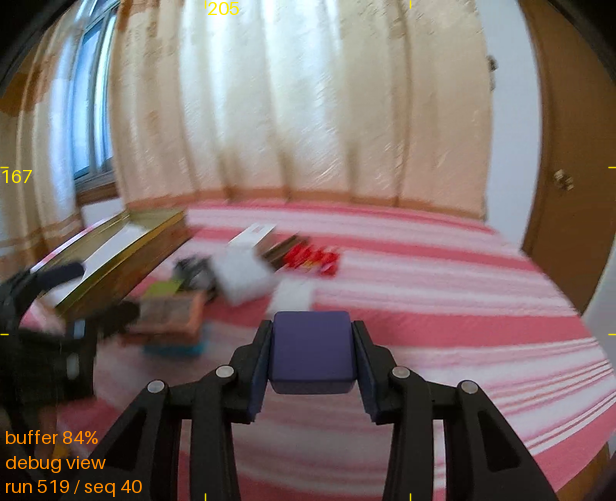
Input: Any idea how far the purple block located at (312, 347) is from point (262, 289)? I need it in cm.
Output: approximately 14.3 cm
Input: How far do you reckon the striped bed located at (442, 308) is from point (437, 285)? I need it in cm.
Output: approximately 4.7 cm
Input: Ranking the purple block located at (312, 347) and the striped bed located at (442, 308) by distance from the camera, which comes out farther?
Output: the striped bed
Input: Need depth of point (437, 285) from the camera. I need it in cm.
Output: approximately 26.7 cm
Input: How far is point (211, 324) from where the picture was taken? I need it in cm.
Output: approximately 20.4 cm
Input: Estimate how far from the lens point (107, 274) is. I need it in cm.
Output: approximately 20.2 cm
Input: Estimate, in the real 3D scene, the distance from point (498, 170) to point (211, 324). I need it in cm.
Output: approximately 69.6 cm
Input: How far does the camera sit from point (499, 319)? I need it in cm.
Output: approximately 20.5 cm
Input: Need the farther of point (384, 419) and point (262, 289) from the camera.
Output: point (262, 289)
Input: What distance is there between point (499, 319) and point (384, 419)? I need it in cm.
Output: approximately 24.2 cm
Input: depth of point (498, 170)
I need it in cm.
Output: approximately 43.3 cm
